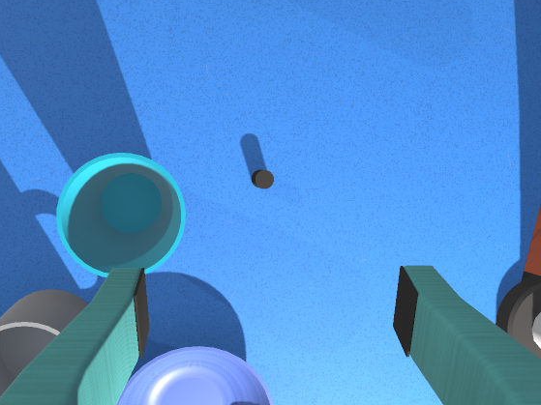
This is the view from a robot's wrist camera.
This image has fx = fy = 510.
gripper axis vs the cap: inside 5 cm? No
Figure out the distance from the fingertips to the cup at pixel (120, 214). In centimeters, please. About 30.5 cm
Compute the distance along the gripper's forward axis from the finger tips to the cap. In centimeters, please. About 27.7 cm
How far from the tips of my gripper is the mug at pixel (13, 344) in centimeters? About 35.4 cm
